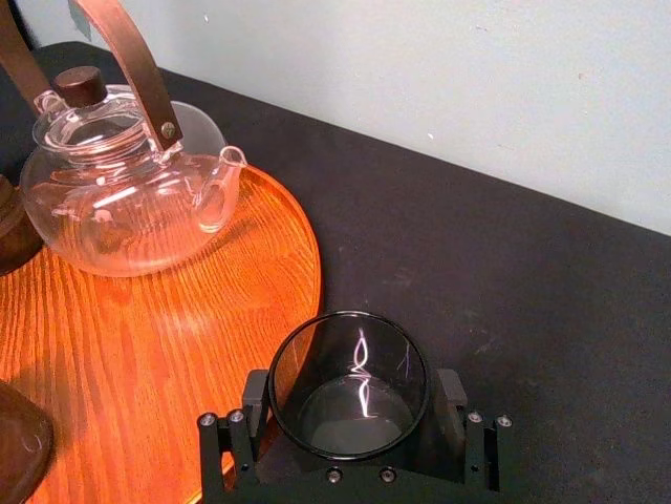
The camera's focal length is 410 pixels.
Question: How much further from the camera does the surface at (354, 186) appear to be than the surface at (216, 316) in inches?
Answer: 3.6

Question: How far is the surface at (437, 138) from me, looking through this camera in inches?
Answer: 14.4

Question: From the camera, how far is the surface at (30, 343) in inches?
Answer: 10.4

